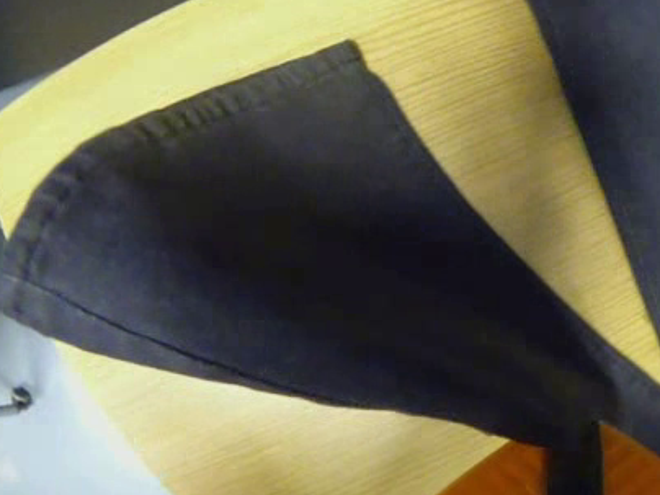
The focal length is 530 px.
Where along the depth axis is pixel (219,183), counting from the camera in centimeters?
27.9
At what distance from the camera does pixel (420,183) appear in centimeters?
27.2
need distance pixel (441,325) to pixel (149,108)
Measure in centimeters.
21.6
